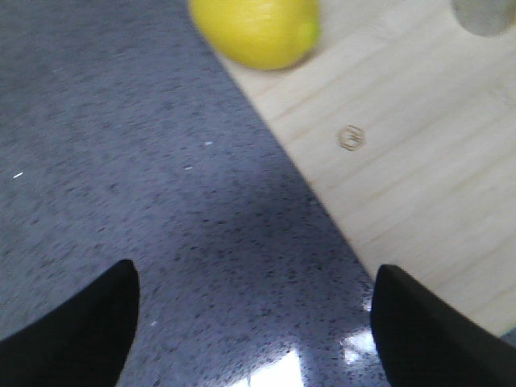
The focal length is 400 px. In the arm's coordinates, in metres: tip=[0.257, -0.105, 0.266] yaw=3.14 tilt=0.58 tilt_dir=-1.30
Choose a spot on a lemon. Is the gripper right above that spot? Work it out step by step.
Lemon: at (254, 31)
Going straight down, the gripper lands at: (291, 274)
Error right in the image ≈ -0.017 m
Error up in the image ≈ 0.135 m
Image right, in the arm's axes = (cos(yaw), sin(yaw)) = (cos(3.14), sin(3.14)) = (-1.000, 0.002)
Image up, in the arm's axes = (-sin(yaw), cos(yaw)) = (-0.002, -1.000)
Move = error right * image right + error up * image up = -0.017 * (-1.000, 0.002) + 0.135 * (-0.002, -1.000) = (0.017, -0.135) m
Goal = tip + move = (0.257, -0.105) + (0.017, -0.135) = (0.274, -0.240) m
Distance to move = sqrt(0.017^2 + (-0.135)^2) = 0.136 m
Lined up (within 0.02 m)? 0.136 >= 0.02, so no
